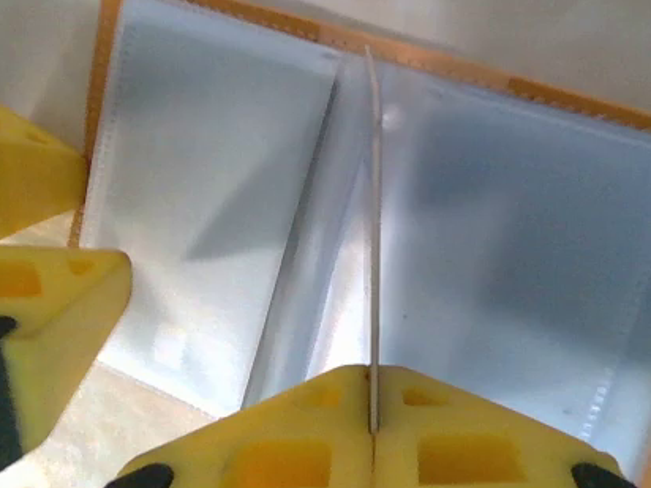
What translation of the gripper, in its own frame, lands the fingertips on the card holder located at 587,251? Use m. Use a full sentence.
The gripper-frame move from the fingertips to the card holder located at 587,251 is 0.046 m to the right, 0.001 m up and 0.038 m forward.

